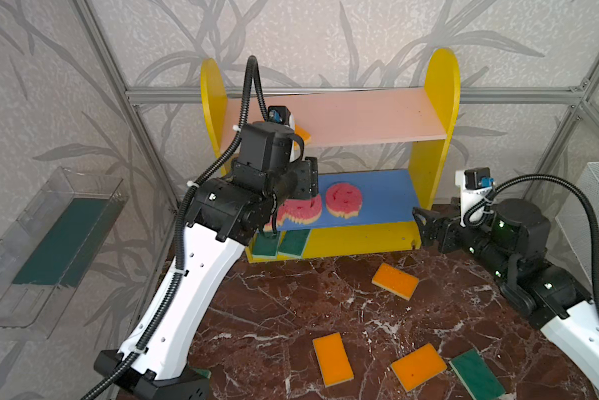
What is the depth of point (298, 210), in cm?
96.7
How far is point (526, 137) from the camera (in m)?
1.097
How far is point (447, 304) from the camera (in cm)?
100.0
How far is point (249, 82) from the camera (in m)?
0.466
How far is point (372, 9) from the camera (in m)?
0.834
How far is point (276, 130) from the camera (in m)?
0.481
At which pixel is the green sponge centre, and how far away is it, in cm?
(293, 245), 109.5 cm
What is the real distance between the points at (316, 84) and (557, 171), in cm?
76.9
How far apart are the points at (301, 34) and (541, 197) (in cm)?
89.7
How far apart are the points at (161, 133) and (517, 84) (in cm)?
99.4
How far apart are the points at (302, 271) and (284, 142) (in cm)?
62.8
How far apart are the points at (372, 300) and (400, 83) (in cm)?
58.1
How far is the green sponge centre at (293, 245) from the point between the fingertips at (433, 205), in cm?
50.8
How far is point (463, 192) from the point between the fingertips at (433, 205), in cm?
11.1
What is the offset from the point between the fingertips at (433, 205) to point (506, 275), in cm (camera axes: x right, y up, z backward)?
6.5, -11.6, 16.1
